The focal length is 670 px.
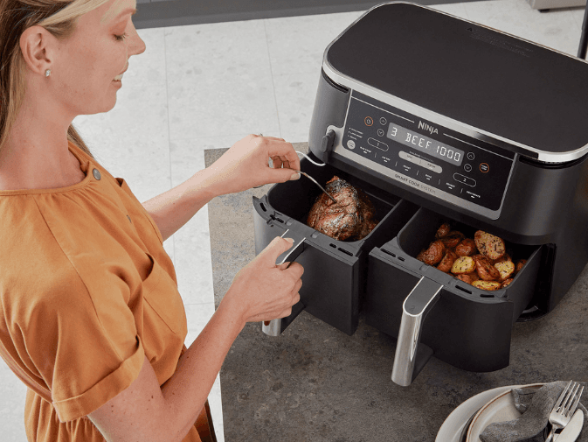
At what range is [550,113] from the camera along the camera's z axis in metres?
0.99

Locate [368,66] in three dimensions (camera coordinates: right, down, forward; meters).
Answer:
(0.12, -0.25, 1.09)

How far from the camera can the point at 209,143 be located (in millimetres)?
2940

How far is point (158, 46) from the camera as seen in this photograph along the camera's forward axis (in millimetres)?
3449

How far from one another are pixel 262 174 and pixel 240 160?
4cm

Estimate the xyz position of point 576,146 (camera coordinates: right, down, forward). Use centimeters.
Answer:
(39, -10, 94)

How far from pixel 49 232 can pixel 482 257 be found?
67cm

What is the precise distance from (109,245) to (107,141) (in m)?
2.31

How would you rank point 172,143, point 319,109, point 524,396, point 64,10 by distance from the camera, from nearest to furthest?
1. point 64,10
2. point 524,396
3. point 319,109
4. point 172,143

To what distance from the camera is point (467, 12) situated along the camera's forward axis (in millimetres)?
3543

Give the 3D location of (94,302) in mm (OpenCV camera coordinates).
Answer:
(-219, 90, 733)

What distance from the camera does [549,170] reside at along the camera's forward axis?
94 cm

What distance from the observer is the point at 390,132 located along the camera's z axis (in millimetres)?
1057

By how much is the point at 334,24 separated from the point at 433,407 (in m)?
2.84

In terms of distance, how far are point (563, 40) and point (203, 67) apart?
1.77 m

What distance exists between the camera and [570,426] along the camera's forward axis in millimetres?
883

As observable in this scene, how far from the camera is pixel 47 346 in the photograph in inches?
29.1

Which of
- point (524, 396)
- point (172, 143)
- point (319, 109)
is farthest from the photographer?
point (172, 143)

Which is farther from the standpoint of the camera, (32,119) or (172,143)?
(172,143)

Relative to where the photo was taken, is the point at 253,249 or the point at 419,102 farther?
the point at 253,249

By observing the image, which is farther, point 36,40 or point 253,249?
point 253,249

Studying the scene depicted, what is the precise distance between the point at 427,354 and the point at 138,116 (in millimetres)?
2366

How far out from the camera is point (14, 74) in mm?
728
